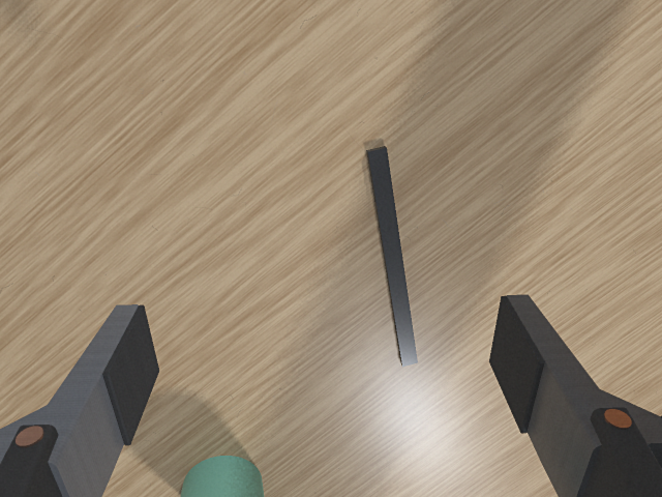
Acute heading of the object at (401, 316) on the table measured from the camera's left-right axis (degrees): 79
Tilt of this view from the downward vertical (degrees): 25
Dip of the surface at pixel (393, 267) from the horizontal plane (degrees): 0
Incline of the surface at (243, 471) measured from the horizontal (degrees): 86
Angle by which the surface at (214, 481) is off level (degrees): 86
